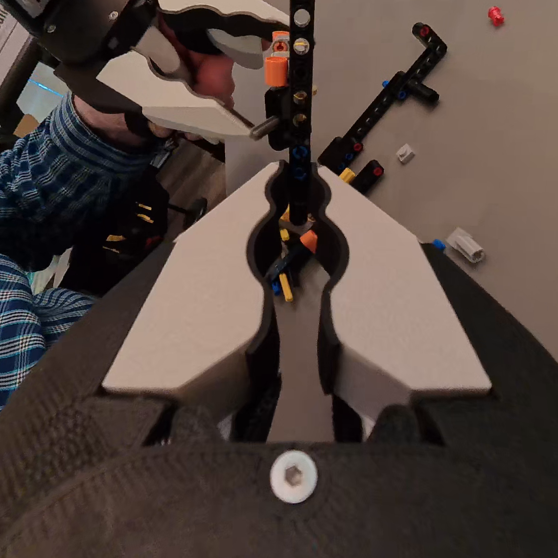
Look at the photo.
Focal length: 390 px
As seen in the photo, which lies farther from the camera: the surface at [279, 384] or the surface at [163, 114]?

surface at [279, 384]

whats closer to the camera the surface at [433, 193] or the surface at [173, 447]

surface at [173, 447]

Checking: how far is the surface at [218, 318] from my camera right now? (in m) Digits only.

0.079

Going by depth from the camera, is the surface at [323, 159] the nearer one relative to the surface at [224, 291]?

No.

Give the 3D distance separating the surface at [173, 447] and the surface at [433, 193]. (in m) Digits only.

0.169

